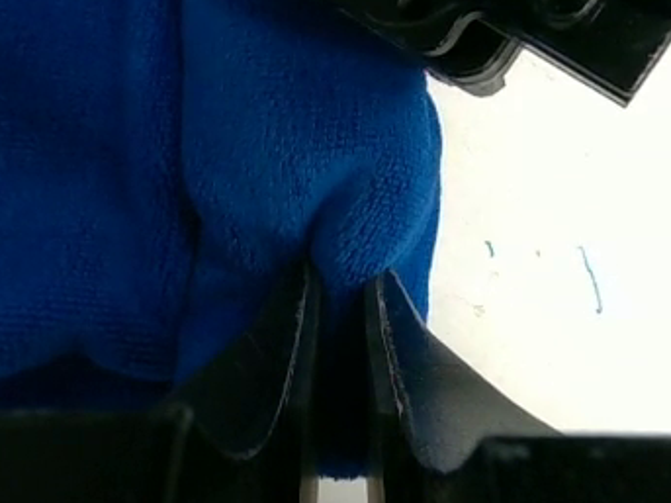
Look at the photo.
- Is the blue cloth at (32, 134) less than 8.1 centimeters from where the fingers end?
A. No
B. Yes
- B
